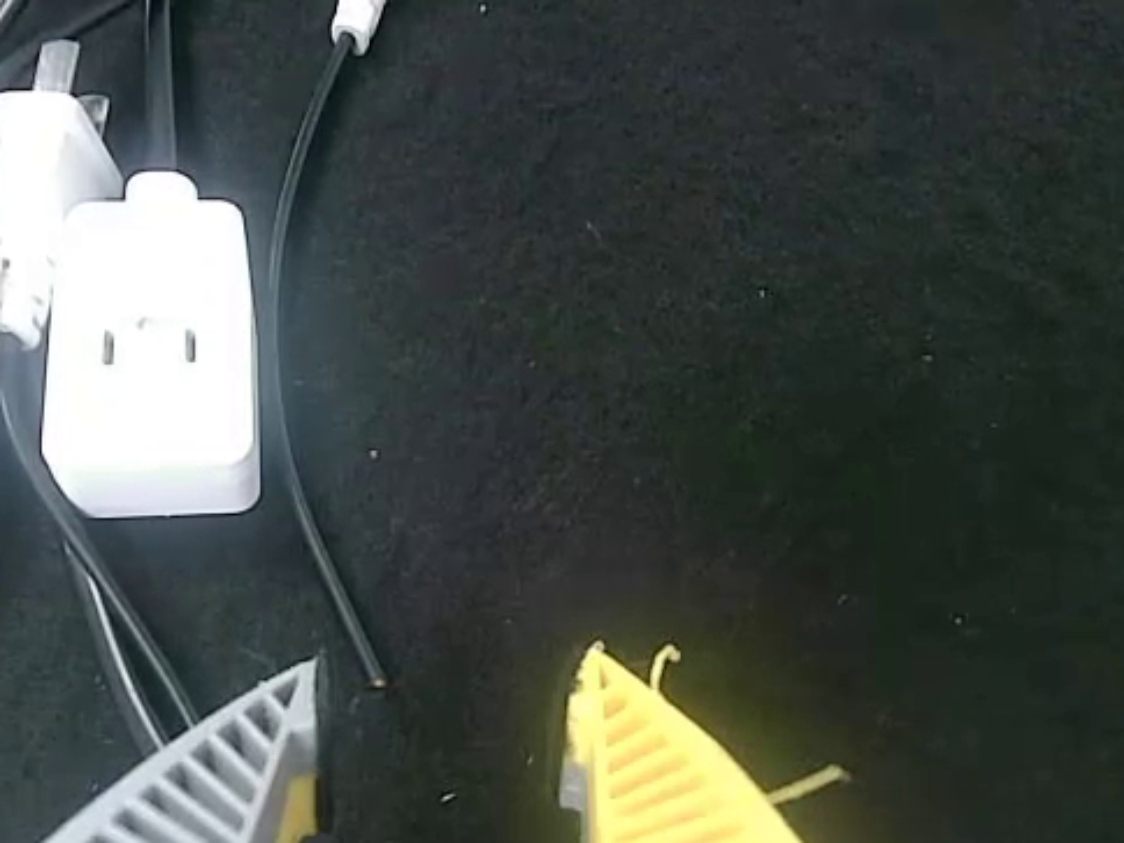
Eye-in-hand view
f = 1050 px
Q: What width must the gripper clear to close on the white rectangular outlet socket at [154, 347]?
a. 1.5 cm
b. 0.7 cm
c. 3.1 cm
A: c.
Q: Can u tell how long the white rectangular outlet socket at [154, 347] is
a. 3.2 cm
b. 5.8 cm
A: b.
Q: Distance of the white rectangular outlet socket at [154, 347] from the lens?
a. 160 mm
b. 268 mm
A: a.
